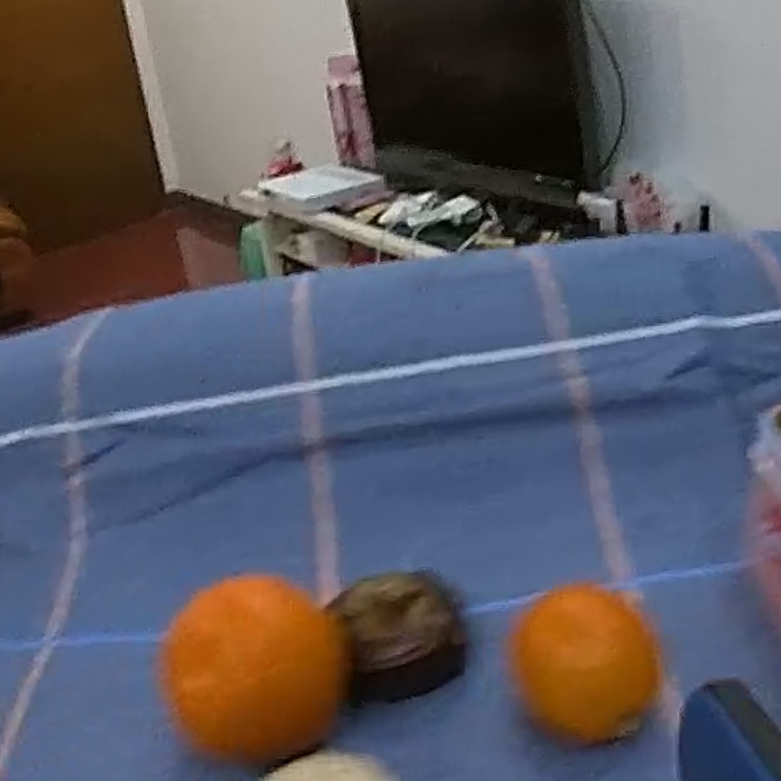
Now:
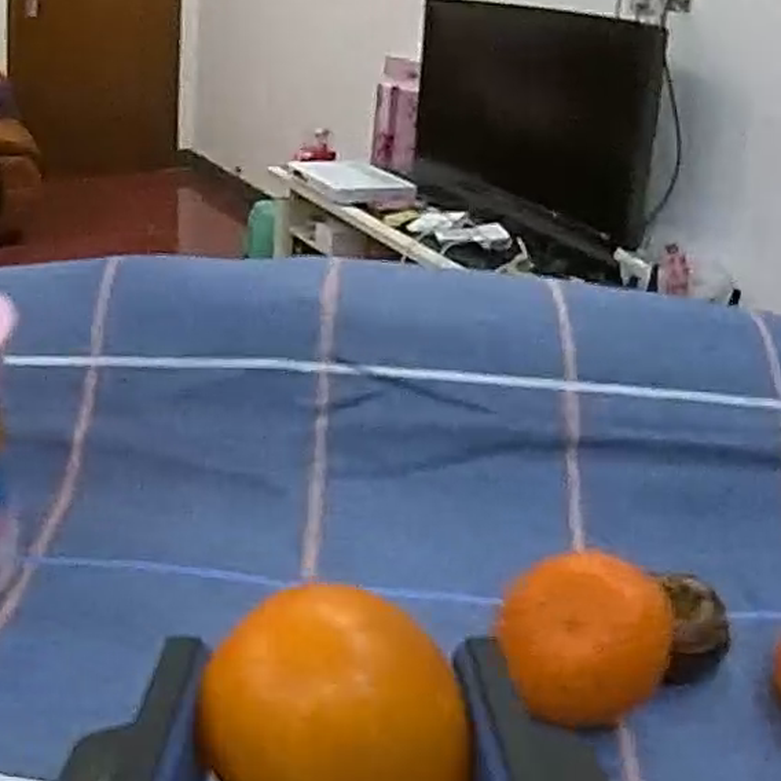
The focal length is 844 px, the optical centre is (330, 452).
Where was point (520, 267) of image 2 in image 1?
[490, 234]
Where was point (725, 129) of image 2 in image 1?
[660, 46]
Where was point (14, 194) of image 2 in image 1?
[9, 275]
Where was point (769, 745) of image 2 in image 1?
[502, 759]
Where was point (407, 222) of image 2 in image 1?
[378, 215]
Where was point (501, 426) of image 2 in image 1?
[241, 446]
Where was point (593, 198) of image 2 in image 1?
[547, 148]
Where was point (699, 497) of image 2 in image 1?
[467, 473]
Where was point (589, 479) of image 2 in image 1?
[341, 480]
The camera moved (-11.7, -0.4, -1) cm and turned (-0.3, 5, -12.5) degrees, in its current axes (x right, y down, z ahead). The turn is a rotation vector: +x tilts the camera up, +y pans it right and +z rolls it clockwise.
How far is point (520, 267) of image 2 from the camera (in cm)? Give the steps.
Match in image 1: (490, 234)
Lens distortion: small
Corrected for the turn = (490, 234) rotated by (0.3, -5, 12.5) degrees = (459, 264)
Disparity in x = 459 - 520 = -61 px
Pixels from centre = 459 - 330 = 129 px
Depth = (focal length * move right - pixels from centre * move ahead) / disparity = (844 * (-11.7) - 129 * (-1)) / (-61) = (-9874.8 - (-129)) / (-61) = -9745.8 / (-61) = 159.8 cm
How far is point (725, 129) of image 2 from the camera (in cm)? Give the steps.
Match in image 1: (660, 46)
Lens distortion: too large to triangulate
Estimated depth ≈ 140.0 cm
